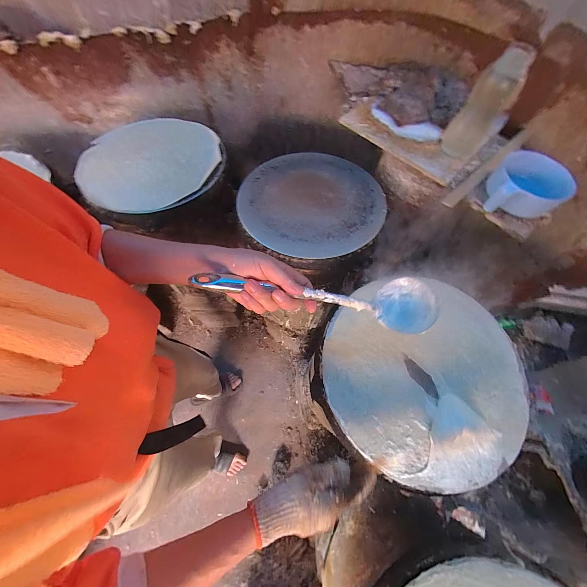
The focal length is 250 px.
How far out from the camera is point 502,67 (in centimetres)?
46.4

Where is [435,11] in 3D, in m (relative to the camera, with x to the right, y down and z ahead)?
(0.381, -0.758, 0.662)

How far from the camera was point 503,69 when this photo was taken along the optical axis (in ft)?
1.524

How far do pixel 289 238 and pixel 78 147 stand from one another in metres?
0.940

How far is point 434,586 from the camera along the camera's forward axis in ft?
1.074

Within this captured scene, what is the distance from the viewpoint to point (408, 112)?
0.643 metres

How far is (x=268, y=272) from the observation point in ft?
0.961

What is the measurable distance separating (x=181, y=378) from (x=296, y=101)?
103.1 cm

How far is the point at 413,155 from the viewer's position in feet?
1.991

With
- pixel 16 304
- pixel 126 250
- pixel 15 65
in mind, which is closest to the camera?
pixel 16 304

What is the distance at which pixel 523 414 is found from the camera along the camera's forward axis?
42.8 centimetres

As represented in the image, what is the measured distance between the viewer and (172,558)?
0.873ft

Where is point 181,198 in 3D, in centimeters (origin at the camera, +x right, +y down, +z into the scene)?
(-27.5, -23.5, 60.9)

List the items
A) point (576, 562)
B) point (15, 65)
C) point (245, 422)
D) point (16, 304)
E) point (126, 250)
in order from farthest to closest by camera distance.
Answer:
point (245, 422) > point (15, 65) > point (576, 562) > point (126, 250) > point (16, 304)

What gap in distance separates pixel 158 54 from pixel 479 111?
2.891ft

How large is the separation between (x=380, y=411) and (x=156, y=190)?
27.72 inches

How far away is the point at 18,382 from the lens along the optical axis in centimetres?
15.3

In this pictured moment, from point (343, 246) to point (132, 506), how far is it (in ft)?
2.057

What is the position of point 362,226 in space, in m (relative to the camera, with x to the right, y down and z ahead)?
(0.165, -0.159, 0.585)

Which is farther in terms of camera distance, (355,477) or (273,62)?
(273,62)

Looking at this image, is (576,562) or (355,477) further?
(576,562)

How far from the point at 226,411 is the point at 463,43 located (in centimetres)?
155.0
